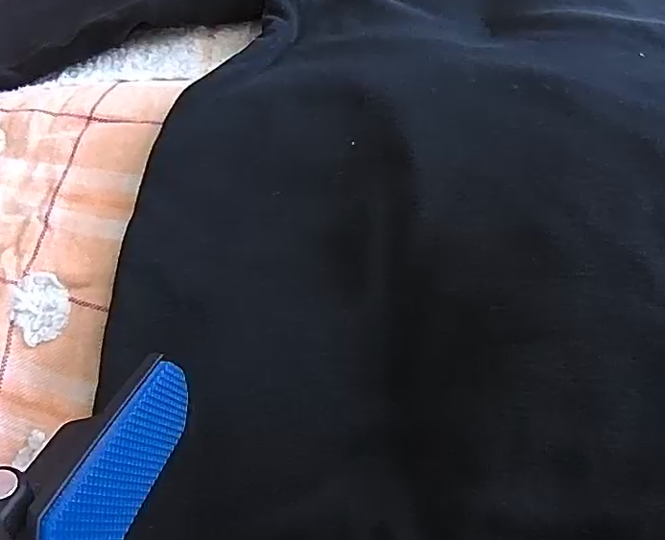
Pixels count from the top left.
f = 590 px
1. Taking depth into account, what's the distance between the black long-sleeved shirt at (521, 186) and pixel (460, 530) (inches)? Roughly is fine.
4
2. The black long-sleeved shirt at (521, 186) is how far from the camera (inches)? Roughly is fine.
7
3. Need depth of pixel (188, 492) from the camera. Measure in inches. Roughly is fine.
6
